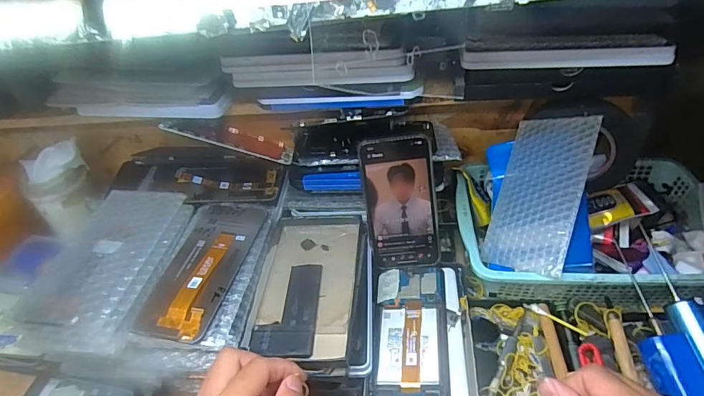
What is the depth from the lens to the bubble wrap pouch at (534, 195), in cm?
44.5
